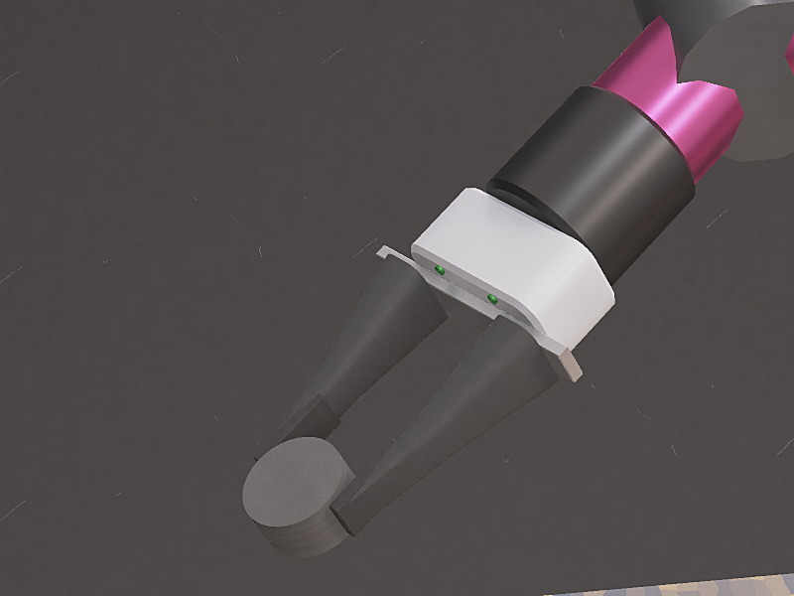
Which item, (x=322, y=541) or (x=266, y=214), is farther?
(x=266, y=214)

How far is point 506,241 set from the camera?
1327mm

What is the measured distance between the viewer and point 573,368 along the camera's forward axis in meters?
1.300

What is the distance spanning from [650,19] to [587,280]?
5.33 inches

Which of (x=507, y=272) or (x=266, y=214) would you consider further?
(x=266, y=214)

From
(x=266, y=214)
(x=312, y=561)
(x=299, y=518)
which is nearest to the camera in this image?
(x=299, y=518)

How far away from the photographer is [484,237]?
1.334 m

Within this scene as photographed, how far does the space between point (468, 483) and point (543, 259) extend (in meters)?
1.608

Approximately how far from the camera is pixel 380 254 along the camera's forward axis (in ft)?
4.500

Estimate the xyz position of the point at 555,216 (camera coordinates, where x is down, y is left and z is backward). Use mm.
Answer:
(-34, -66, -1318)

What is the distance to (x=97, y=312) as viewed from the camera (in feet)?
10.257

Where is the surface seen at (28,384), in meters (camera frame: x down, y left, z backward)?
(0.083, 0.353, -3.038)

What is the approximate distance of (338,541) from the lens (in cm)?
130.4

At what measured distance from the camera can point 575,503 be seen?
2884mm

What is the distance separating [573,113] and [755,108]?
0.262ft

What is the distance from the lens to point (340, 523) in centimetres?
129.8

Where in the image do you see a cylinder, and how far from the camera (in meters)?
(298, 496), 1.298 meters

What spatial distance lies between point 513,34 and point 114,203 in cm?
52.0
